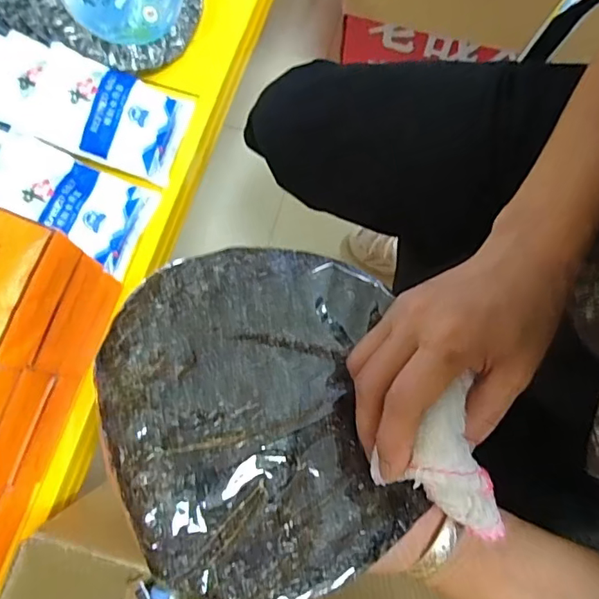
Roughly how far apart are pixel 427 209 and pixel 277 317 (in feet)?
0.995

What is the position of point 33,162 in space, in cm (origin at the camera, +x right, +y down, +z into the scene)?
(-30.1, -15.1, 59.4)

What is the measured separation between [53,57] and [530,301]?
0.620 m

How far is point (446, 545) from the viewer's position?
0.840 feet

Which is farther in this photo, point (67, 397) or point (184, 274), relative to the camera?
point (67, 397)

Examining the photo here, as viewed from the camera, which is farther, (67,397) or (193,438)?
(67,397)

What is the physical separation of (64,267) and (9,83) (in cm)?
31.4

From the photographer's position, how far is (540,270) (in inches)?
10.00

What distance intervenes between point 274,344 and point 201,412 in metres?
0.058

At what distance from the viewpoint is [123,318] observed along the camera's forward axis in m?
0.282

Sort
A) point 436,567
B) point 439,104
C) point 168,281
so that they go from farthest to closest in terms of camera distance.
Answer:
point 439,104, point 168,281, point 436,567

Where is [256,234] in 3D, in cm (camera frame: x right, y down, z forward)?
(-8.6, -12.5, 102.9)

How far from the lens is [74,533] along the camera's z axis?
469 millimetres

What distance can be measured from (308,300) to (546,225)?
13.7 cm

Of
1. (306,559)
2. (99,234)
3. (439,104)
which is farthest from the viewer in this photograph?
(99,234)

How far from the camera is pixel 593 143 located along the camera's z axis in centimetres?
27.8

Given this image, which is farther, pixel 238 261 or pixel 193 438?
pixel 238 261

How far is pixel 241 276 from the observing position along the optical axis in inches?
12.22

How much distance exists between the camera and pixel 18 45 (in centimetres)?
63.6

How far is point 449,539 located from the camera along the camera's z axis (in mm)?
257

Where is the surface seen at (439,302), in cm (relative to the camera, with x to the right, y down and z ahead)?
(6.9, 0.2, 24.9)

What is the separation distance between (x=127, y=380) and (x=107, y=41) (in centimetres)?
52.4

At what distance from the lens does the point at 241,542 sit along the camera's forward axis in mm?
240
